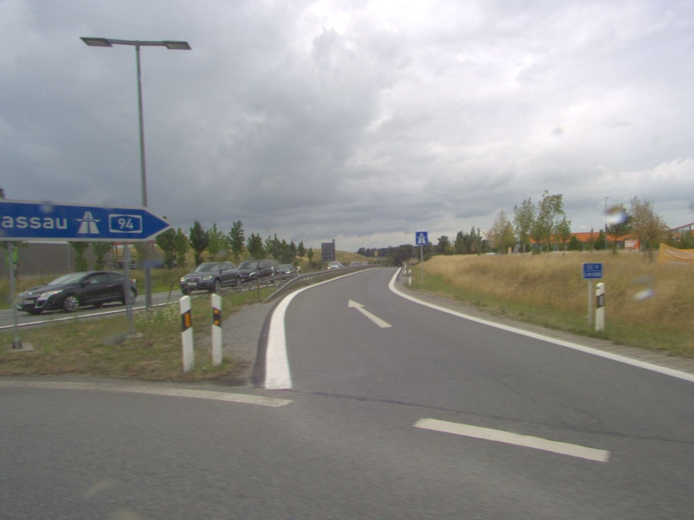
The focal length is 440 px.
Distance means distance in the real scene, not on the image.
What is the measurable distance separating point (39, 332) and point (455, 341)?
9342 millimetres

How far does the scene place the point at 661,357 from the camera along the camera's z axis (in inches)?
248

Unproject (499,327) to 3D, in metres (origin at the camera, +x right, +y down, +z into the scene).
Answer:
(3.37, 1.44, 9.38)

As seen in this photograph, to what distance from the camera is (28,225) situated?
901 cm

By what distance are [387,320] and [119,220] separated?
6.44m

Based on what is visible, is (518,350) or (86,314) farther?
(86,314)

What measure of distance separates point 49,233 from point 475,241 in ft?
234

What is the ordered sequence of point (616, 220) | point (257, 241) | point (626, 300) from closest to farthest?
point (626, 300) → point (616, 220) → point (257, 241)

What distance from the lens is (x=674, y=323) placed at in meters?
10.3

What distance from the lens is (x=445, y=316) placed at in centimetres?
1144

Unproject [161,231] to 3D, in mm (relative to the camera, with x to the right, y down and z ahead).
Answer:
(-4276, -632, 10483)

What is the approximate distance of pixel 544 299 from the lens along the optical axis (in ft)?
49.4

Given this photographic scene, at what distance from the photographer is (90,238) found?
9.61m

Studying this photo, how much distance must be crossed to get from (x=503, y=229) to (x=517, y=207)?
1073 centimetres

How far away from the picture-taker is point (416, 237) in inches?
1126

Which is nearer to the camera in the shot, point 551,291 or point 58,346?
point 58,346

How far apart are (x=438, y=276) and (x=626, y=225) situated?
56.4 feet

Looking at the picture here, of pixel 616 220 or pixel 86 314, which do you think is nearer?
pixel 86 314

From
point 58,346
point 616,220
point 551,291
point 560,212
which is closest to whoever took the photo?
point 58,346

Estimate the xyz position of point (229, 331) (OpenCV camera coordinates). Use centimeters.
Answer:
(-260, 153, 995)

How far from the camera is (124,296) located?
721 inches

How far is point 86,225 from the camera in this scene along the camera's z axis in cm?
957

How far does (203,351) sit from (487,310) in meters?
8.57
